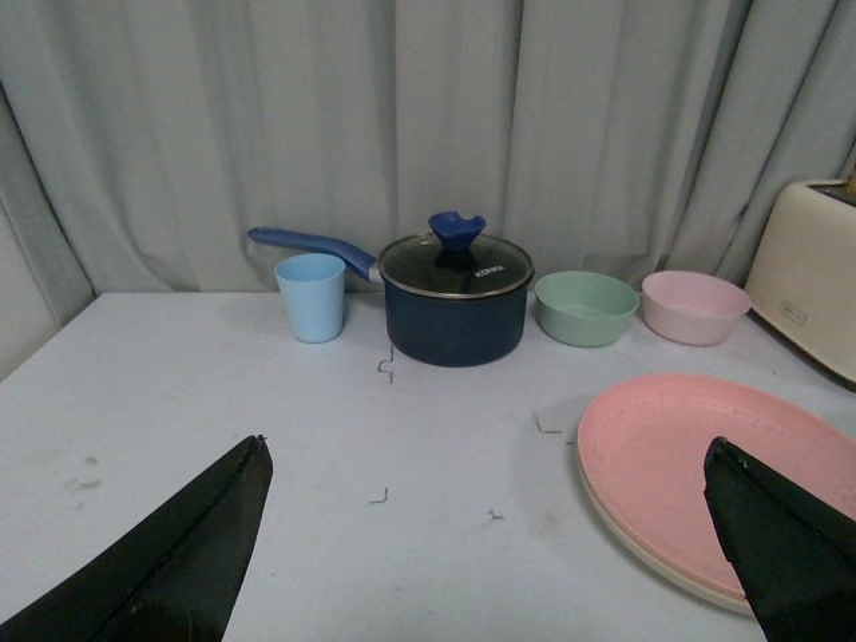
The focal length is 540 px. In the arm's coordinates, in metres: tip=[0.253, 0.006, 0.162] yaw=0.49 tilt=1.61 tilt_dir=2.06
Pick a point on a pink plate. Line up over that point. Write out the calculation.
Pink plate: pixel (649, 428)
Spot straight below the gripper: below the image
Error right in the image ≈ 0.193 m
Error up in the image ≈ 0.297 m
Image right, in the arm's axes = (cos(yaw), sin(yaw)) = (cos(0.49), sin(0.49)) = (0.882, 0.471)
Image up, in the arm's axes = (-sin(yaw), cos(yaw)) = (-0.471, 0.882)
Move = error right × image right + error up × image up = 0.193 × (0.882, 0.471) + 0.297 × (-0.471, 0.882) = (0.030, 0.353) m
New position = tip + move = (0.253, 0.006) + (0.030, 0.353) = (0.283, 0.359) m
Length of the move = √(0.030² + 0.353²) = 0.354 m
Lined up before moving (within 0.02 m)? 0.354 ≥ 0.02, so no
